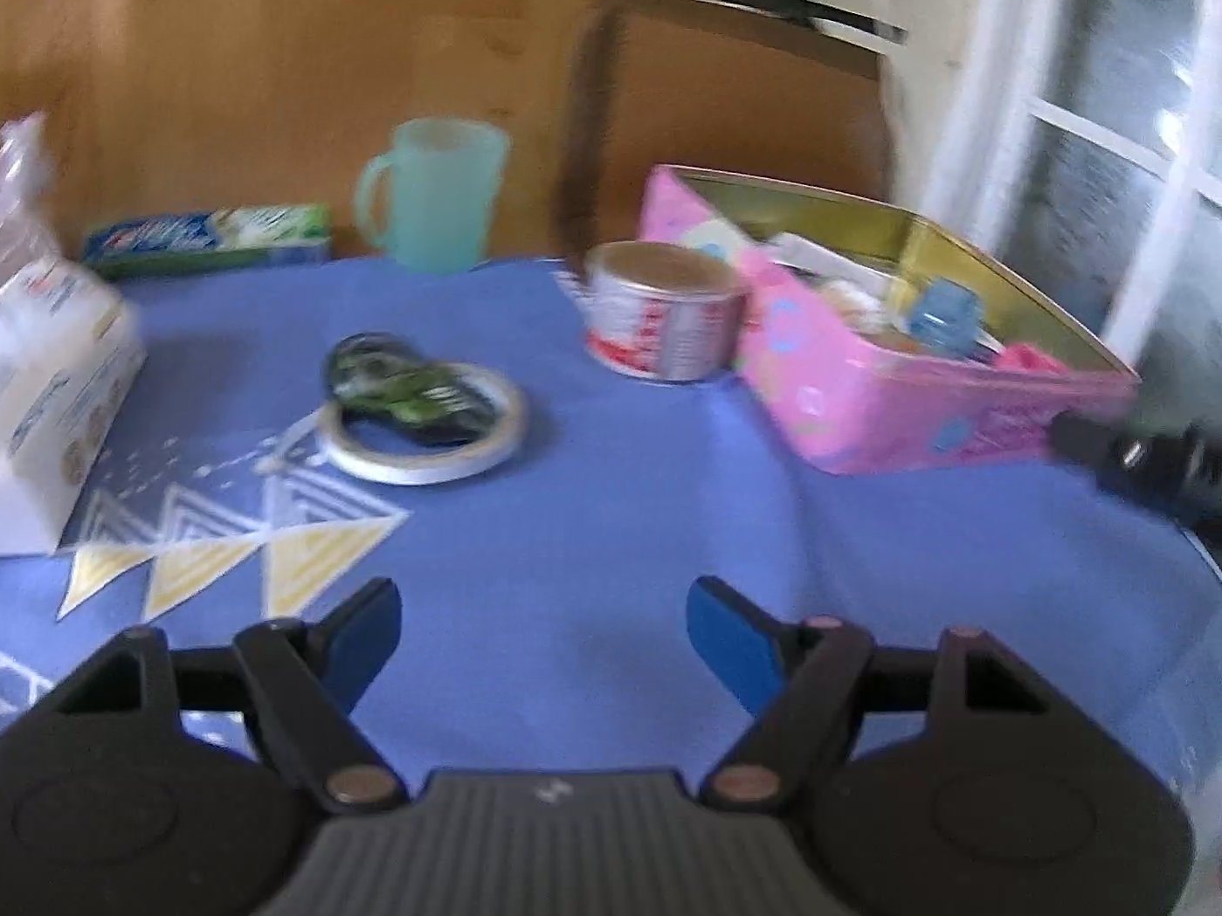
On the horizontal interval spanning the centers of the teal mug and the white soft pack, which end, left or right, is the teal mug at?
Right
Sweeping upward from the bottom border of the picture, would the white soft pack be reached after the teal mug?
No
If I poke the pink tin at (870, 397) on its left side, will it slide toward the centre of the photo?
No
Turned a quarter turn clockwise, would the teal mug sit above the white soft pack in the picture?
No
